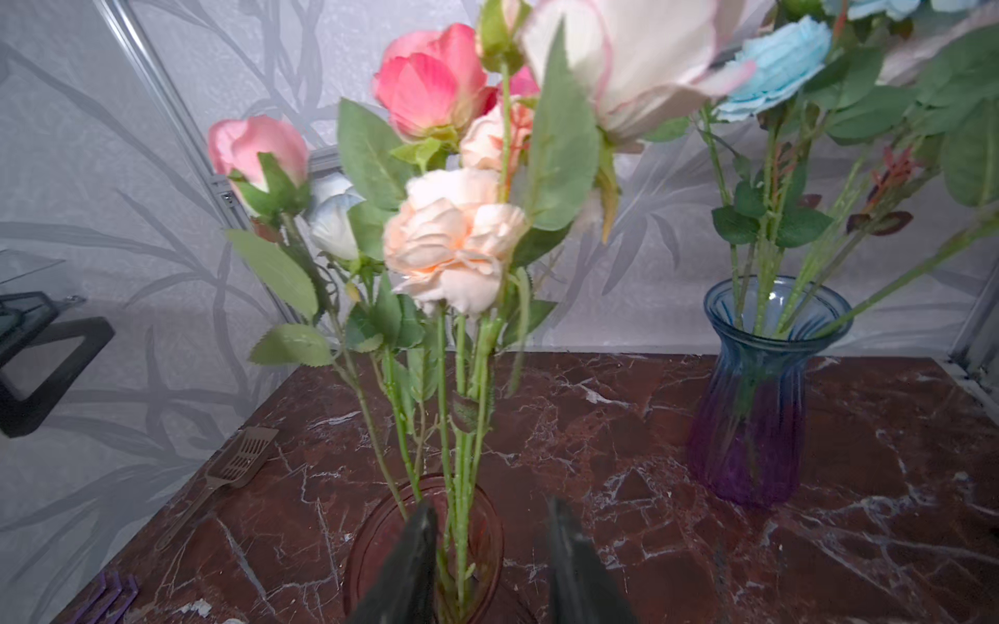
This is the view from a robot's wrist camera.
Q1. With the gripper camera view in mind, would the peach flower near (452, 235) be narrower than 7cm?
1) No
2) Yes
A1. 2

Q2. Judging by the image, which way, down or up, should the vase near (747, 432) go to reach the peach flower?
1) up
2) down
A2. 1

Q3. Which horizontal direction in the frame leads the peach flower to the vase?
1) left
2) right
A3. 2

Q4. Does moving the peach flower to where the vase is mean moving it farther from the camera or closer to the camera?
1) farther
2) closer
A4. 1

